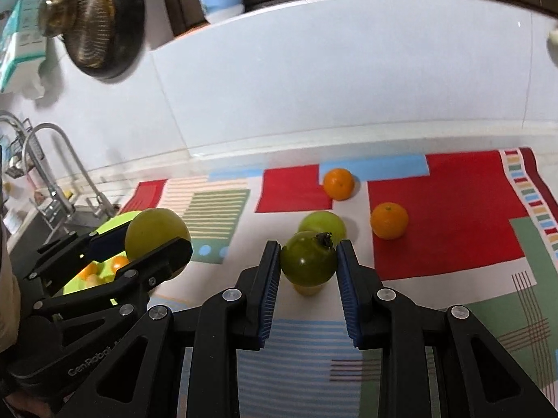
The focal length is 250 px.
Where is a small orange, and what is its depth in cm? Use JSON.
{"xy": [389, 218], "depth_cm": 24.5}
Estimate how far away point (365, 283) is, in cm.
8.7
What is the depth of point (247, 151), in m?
0.39
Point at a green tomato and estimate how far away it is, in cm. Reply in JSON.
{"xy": [321, 220], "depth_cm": 24.0}
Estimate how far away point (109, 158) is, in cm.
44.9
